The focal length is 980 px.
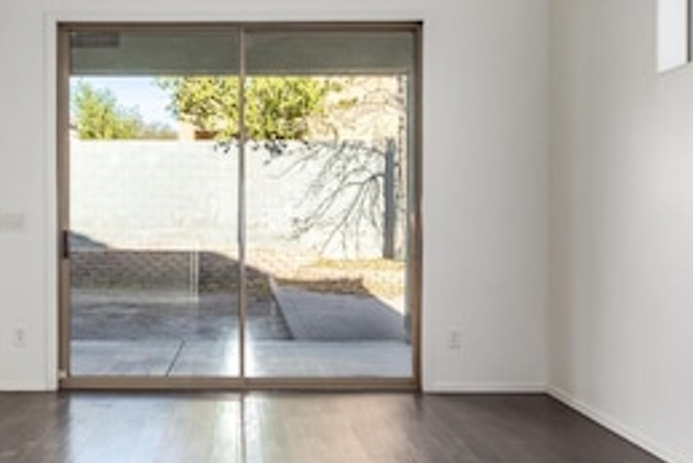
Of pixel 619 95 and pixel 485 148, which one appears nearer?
pixel 619 95

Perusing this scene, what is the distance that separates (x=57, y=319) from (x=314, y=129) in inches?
79.4

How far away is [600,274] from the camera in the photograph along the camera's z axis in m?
5.50

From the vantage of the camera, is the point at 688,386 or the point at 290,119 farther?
the point at 290,119

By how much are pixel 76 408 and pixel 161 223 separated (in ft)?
4.27

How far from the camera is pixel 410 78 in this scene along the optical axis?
6382 mm

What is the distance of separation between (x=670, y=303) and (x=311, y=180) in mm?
2436

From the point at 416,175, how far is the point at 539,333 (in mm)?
1258

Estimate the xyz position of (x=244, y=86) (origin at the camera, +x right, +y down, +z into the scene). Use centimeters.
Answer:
(-65, -92, 622)

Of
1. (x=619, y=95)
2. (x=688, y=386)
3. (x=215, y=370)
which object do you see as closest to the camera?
(x=688, y=386)

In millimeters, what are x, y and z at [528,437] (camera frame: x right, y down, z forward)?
(897, 1034, 5051)

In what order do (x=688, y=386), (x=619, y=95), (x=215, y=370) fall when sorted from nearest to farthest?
(x=688, y=386), (x=619, y=95), (x=215, y=370)

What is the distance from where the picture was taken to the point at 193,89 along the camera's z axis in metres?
6.18

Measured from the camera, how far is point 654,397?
189 inches

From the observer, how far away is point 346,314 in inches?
250

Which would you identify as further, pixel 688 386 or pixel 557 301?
pixel 557 301

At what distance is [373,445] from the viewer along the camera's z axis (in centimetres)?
478

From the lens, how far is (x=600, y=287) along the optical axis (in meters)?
5.50

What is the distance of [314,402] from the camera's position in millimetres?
5830

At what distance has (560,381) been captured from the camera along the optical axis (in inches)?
243

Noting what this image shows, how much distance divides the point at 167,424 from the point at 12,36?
267cm

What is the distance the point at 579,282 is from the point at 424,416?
119cm

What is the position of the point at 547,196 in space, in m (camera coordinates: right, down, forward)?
(1.24, -0.22, 6.34)
